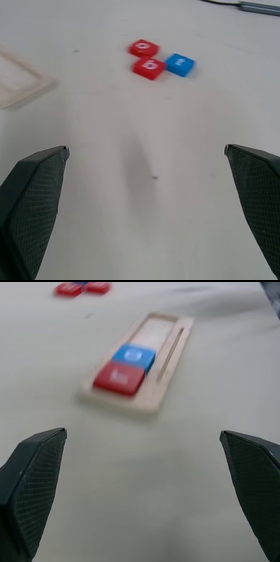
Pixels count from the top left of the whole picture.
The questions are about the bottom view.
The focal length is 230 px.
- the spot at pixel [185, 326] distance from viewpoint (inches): 10
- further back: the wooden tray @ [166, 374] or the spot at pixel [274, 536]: wooden tray @ [166, 374]
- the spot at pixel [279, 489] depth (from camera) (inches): 3
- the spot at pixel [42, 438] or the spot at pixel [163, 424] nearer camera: spot at pixel [42, 438]
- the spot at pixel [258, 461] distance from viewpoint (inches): 3
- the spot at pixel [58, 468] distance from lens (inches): 4
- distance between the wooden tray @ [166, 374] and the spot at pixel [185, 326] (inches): 4
